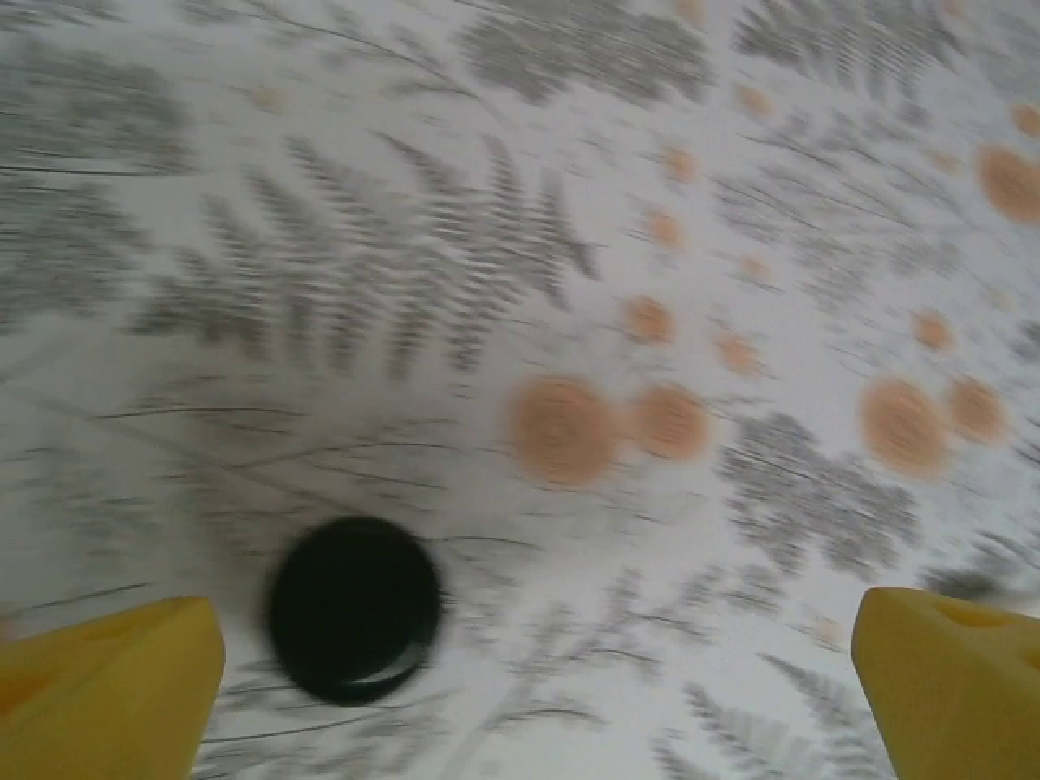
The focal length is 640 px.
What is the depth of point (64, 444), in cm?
17.7
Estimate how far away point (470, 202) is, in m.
0.237
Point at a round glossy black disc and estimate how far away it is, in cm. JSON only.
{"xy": [355, 592], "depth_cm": 16.6}
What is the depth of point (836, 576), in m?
0.227
